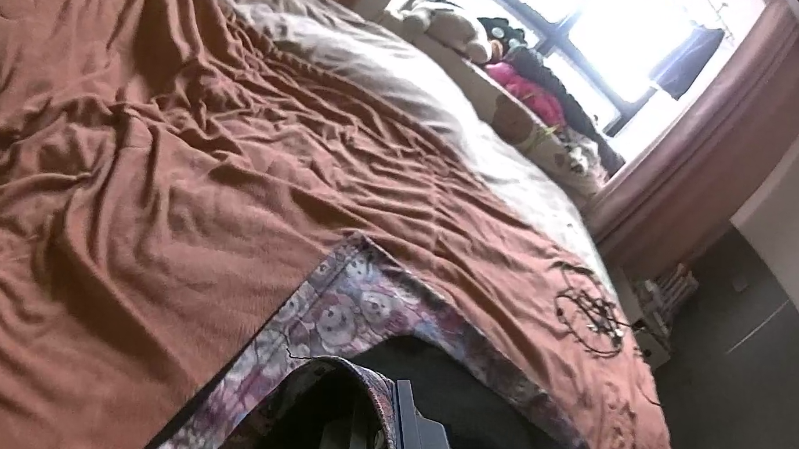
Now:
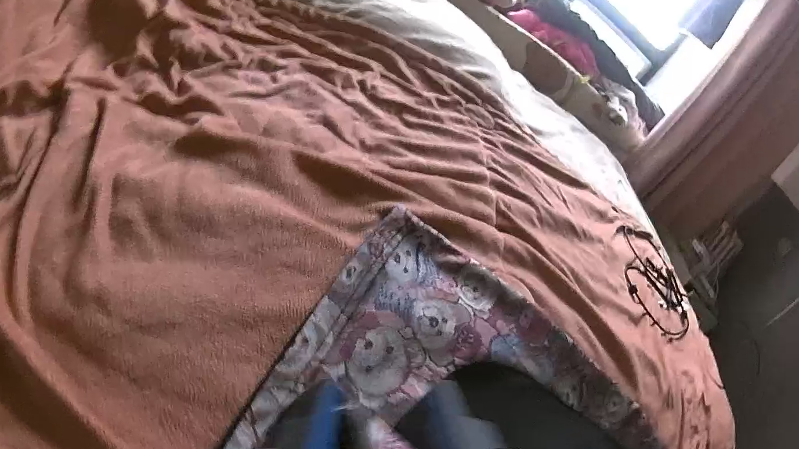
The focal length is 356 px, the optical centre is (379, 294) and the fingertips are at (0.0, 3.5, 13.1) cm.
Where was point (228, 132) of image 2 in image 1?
[247, 169]
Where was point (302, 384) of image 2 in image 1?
[287, 329]
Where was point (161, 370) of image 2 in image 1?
[200, 311]
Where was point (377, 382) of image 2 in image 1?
[334, 337]
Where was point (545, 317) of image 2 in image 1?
[461, 314]
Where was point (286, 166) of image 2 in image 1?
[285, 197]
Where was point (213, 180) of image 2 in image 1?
[238, 201]
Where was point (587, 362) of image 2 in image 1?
[495, 350]
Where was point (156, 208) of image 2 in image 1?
[200, 214]
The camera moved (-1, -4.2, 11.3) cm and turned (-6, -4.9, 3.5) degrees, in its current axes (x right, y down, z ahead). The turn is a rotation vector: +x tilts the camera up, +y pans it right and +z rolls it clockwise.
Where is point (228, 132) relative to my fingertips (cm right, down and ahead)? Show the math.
Same point in image 1: (247, 169)
Lens distortion: too large to triangulate
Depth ≈ 21.6 cm
Right of the camera ≈ -10.7 cm
Down from the camera ≈ -11.4 cm
From the fingertips = (right, down, depth) − fingertips = (-10.7, -11.4, 21.6) − (0.0, 3.5, 13.1) = (-10.7, -14.9, 8.5) cm
Is that point where the fingertips would close? no
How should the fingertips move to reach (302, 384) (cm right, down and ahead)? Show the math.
Same point in image 1: (287, 329)
Lens distortion: small
Corrected for the turn = (287, 329) rotated by (6, 4.9, -3.5) degrees = (320, 296)
Parallax in y = 296 − 384 = -88 px
Pixels from centre = 296 − 294 = 2 px
Depth = (focal length × move down − pixels from centre × move ahead) ÷ parallax = (356 × (-4.2) − 2 × 11.3) ÷ (-88) = (-1495.2 − 22.6) ÷ (-88) = -1517.8 ÷ (-88) = 17.2 cm
Right of the camera ≈ -3.9 cm
Down from the camera ≈ 4.5 cm
From the fingertips = (right, down, depth) − fingertips = (-3.9, 4.5, 17.2) − (0.0, 3.5, 13.1) = (-3.9, 1.0, 4.1) cm
Is that point where the fingertips would close? no
